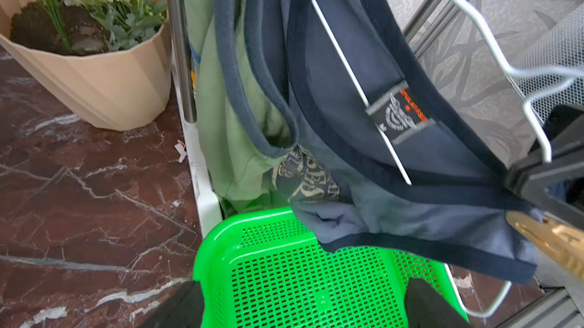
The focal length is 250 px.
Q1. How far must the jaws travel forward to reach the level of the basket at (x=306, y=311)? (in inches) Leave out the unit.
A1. 7.2

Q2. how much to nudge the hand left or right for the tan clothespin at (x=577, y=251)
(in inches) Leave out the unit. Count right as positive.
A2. 6.5

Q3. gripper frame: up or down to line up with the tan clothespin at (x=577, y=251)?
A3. down

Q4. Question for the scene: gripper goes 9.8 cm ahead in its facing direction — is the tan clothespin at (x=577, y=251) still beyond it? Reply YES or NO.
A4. NO.

